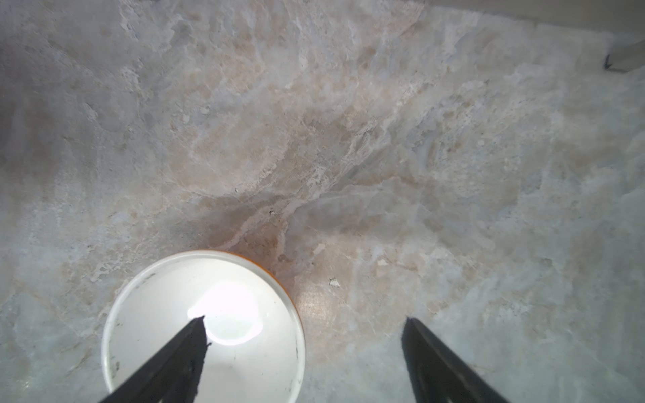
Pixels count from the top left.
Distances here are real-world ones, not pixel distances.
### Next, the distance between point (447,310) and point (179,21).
12.2 inches

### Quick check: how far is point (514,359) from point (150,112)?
14.2 inches

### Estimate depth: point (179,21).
6.9 inches

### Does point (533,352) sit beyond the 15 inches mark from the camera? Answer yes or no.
no

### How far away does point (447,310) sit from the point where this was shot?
7.6 inches

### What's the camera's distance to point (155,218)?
7.2 inches

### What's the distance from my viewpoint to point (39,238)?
7.2 inches

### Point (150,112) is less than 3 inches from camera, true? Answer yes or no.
no

